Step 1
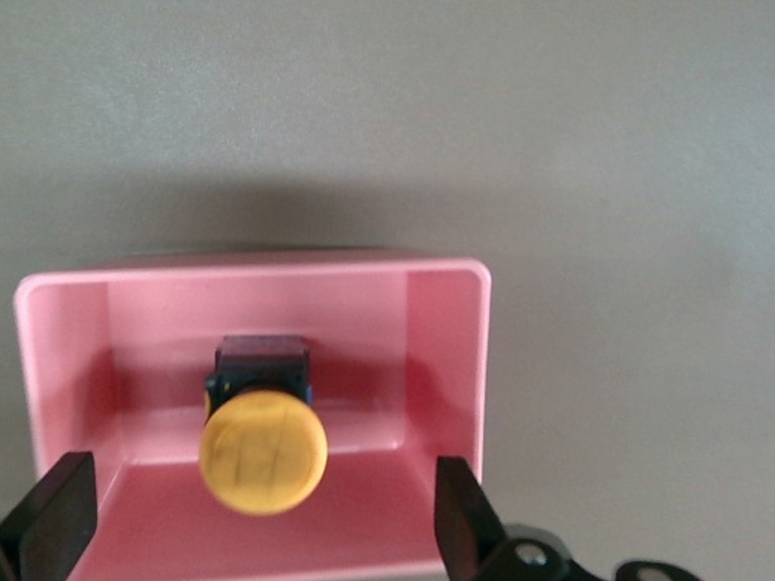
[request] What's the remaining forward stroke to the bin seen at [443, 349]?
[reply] 5.6 centimeters
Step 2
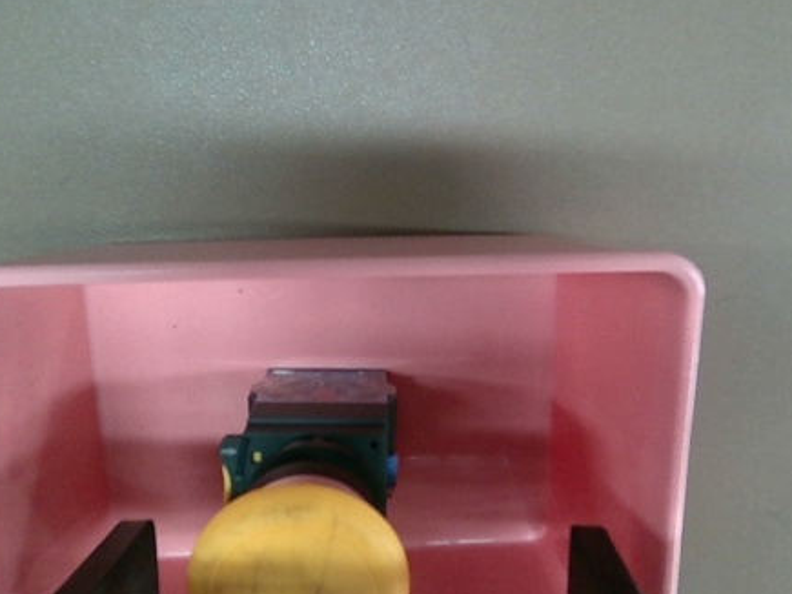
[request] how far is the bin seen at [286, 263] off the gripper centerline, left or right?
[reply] 1.2 centimeters left
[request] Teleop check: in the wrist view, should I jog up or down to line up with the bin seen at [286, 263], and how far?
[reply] 6.8 centimeters up
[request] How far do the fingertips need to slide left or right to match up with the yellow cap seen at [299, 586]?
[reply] 0.9 centimeters left
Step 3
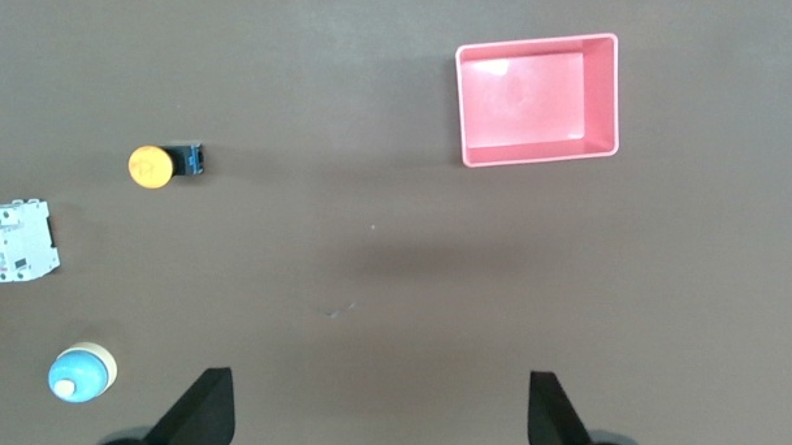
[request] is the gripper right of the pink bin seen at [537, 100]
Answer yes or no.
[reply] no
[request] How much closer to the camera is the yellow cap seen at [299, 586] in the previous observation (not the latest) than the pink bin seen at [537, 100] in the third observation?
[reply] 40.5 centimeters
